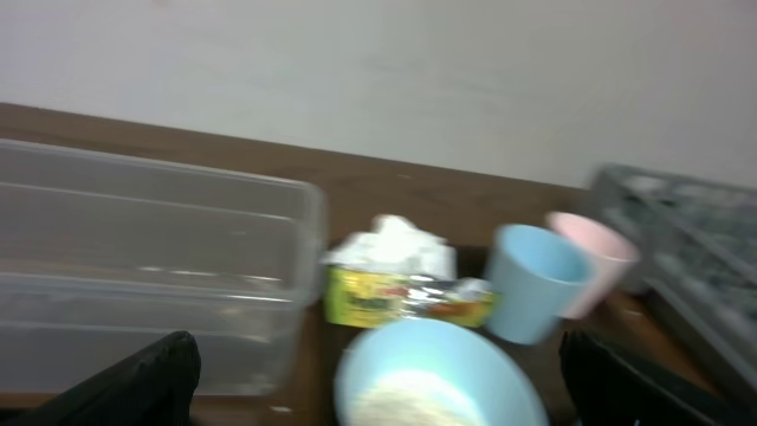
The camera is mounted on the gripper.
<question>How far is the light-blue cup at pixel (548, 289) from me, looking through this camera in inches?</question>
<answer>Maybe 11.2in.</answer>
<question>Need to know how long the light-blue cup at pixel (548, 289) is before moving on. (Unit: inches)</question>
<answer>It's 3.9in long.</answer>
<question>i need the depth for the pale pink cup at pixel (597, 236)
(Unit: inches)</question>
<answer>Roughly 14.9in from the viewpoint.</answer>
